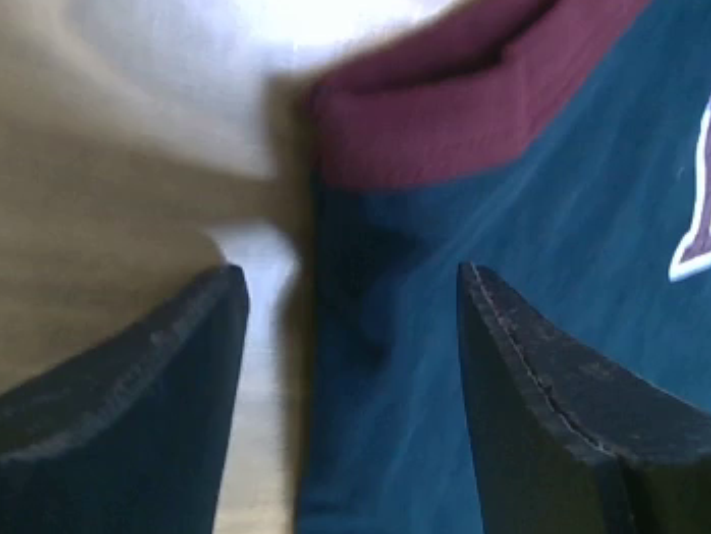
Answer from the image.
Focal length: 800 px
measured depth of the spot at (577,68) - 16.4 cm
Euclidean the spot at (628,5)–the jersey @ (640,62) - 1.6 cm
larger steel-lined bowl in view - no
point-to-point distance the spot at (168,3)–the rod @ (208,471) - not found
